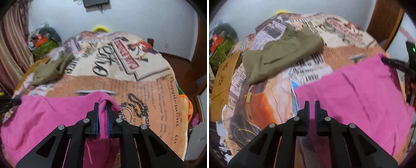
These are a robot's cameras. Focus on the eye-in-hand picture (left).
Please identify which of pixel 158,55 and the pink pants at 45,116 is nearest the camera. pink pants at 45,116
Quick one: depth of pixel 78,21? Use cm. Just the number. 104.9
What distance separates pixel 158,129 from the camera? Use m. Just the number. 0.127
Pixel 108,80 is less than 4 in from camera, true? Nope
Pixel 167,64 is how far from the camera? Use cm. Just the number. 22.1
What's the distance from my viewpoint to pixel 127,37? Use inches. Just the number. 15.2
